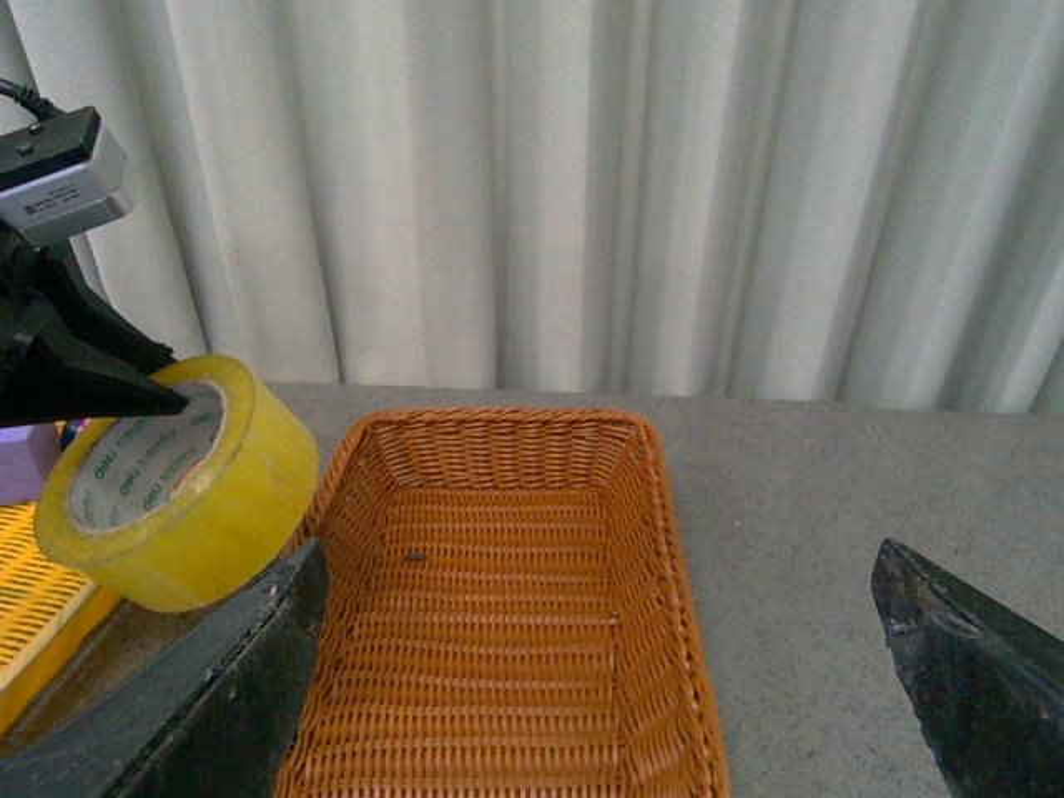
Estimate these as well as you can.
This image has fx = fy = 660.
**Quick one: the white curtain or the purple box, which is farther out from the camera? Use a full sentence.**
Of the purple box and the white curtain, the more remote from the camera is the white curtain.

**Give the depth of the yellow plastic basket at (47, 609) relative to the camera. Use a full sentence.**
The camera sees the yellow plastic basket at (47, 609) at a depth of 435 mm.

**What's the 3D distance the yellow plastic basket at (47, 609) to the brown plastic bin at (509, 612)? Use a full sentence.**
The straight-line distance between the yellow plastic basket at (47, 609) and the brown plastic bin at (509, 612) is 307 mm.

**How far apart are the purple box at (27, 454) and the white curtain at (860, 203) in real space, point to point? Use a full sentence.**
As the crow flies, the purple box at (27, 454) to the white curtain at (860, 203) is 730 mm.

